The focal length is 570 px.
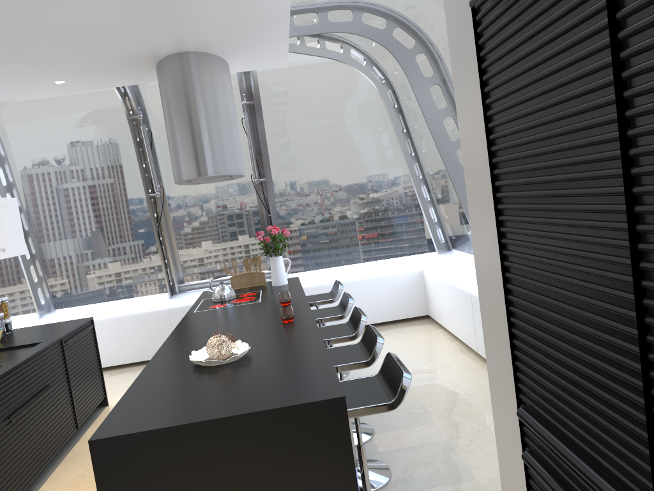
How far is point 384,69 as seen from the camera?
6.32 meters

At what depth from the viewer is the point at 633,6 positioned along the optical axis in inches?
33.6

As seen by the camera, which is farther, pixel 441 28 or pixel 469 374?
pixel 469 374

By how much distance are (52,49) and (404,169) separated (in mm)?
4225

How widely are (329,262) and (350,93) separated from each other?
2.12m

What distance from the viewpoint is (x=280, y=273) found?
218 inches

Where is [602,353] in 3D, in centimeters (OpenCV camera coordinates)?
(53, 21, 109)

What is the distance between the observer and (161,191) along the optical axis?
6.65m

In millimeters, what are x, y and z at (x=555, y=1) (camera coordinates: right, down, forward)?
(434, -463, 1076)

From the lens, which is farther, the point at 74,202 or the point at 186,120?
the point at 74,202

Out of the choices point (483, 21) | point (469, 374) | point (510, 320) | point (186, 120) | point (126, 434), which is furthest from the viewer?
point (469, 374)

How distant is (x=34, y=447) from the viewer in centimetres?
378

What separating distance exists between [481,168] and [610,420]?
0.77 metres

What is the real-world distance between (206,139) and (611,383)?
12.5 ft

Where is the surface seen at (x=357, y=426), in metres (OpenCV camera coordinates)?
(0.14, 0.84, 2.62)

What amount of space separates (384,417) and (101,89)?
14.6ft

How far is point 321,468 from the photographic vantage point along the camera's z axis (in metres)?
2.28

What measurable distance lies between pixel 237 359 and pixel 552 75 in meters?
2.31

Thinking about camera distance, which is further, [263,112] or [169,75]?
[263,112]

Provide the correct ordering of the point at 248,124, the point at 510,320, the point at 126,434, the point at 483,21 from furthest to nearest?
the point at 248,124, the point at 126,434, the point at 510,320, the point at 483,21

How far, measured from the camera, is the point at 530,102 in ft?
4.12

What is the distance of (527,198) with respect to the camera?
4.41 ft

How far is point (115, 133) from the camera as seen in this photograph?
638cm
